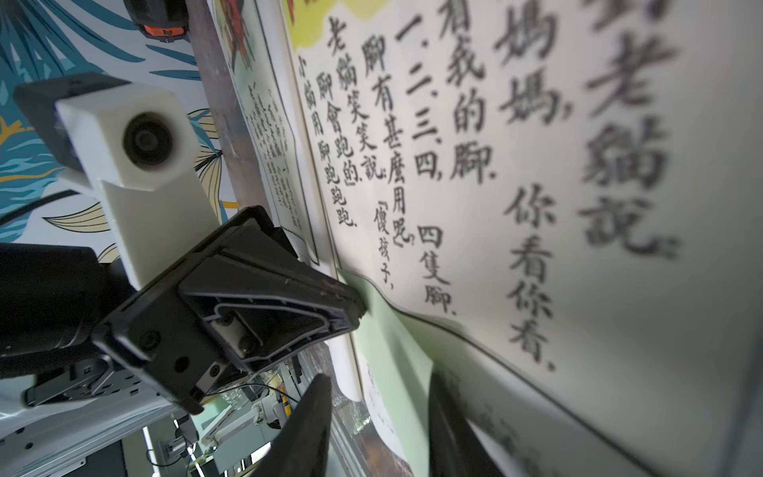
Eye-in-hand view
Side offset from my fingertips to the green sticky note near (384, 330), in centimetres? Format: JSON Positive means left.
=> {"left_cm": -0.3}
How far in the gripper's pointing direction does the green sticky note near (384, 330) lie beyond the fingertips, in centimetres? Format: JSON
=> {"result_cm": 2.0}
